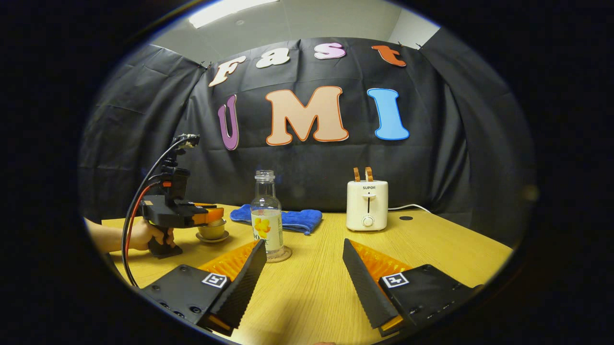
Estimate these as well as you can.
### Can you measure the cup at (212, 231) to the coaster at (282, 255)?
188 mm.

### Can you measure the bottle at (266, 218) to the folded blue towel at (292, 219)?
231 mm.

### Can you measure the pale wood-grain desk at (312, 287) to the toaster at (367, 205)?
277 mm.

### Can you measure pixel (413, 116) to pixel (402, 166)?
284 mm.

